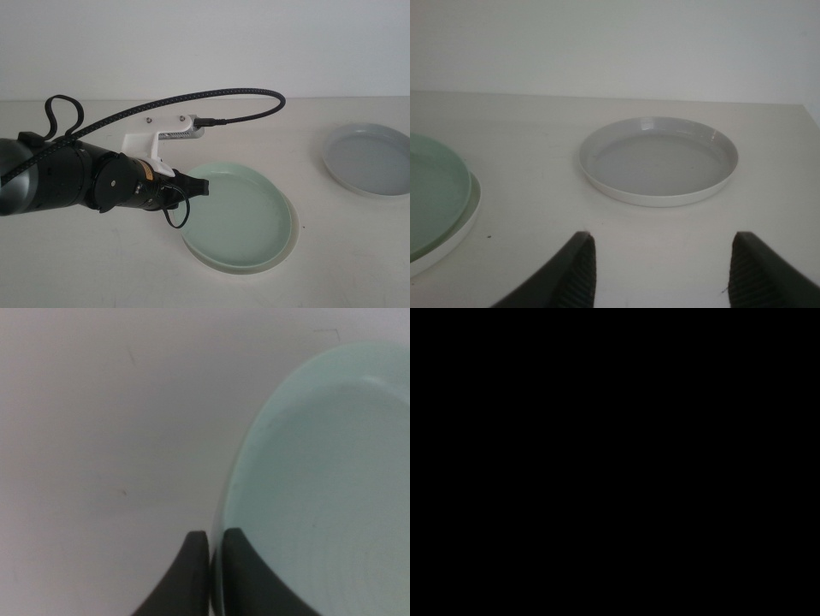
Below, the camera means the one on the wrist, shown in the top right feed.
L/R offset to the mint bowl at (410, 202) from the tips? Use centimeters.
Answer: 24.6 cm left
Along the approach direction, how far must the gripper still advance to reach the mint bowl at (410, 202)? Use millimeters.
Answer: 253 mm
